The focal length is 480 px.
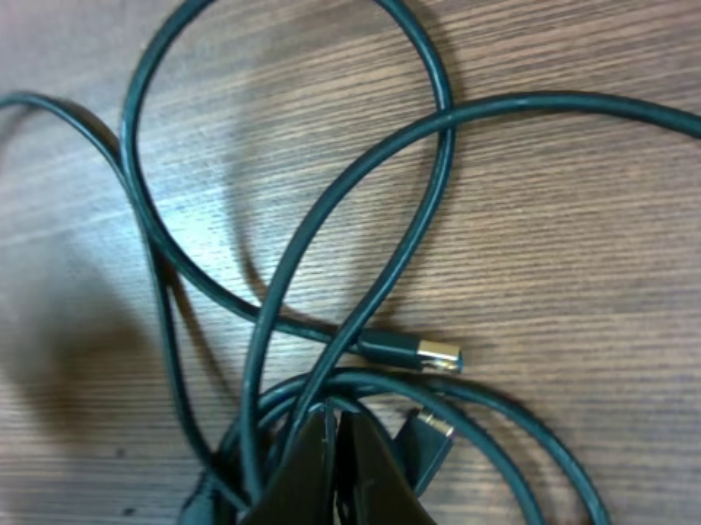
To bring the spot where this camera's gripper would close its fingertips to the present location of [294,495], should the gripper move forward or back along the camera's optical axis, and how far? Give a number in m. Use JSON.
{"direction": "back", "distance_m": 0.034}

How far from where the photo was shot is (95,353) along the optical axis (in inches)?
7.57

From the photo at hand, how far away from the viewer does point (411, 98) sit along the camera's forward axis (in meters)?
0.159

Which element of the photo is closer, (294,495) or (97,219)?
(294,495)

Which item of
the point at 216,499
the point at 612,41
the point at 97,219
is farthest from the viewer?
the point at 97,219

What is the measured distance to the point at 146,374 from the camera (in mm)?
185

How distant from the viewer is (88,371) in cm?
19.3

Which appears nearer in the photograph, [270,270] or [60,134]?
[270,270]

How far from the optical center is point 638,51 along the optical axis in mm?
140

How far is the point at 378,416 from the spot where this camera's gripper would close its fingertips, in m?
0.066

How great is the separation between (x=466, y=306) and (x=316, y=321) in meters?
0.051

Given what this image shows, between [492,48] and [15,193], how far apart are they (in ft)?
0.682

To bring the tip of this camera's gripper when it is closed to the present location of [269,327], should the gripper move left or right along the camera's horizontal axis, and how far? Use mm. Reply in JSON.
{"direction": "left", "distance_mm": 25}

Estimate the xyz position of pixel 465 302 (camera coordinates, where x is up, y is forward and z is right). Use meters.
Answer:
(-0.013, 0.152, 0.036)

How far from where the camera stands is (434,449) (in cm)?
14.8

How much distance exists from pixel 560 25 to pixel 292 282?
0.119 metres

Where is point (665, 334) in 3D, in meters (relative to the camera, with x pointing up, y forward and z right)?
(-0.021, 0.136, 0.090)

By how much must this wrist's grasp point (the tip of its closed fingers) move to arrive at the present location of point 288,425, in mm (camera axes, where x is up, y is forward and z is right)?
(-20, 64, -19)

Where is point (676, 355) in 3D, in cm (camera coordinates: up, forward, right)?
(-2.6, 13.5, 9.2)

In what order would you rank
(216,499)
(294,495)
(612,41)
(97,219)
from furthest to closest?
(97,219)
(216,499)
(612,41)
(294,495)

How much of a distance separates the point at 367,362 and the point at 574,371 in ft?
0.208

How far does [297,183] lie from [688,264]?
12.4cm

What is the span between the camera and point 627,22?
14.1 centimetres

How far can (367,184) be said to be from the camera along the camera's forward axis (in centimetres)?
16.2

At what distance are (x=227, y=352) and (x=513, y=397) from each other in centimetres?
10.1

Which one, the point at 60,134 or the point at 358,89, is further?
the point at 60,134

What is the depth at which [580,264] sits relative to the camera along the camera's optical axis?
0.468 ft
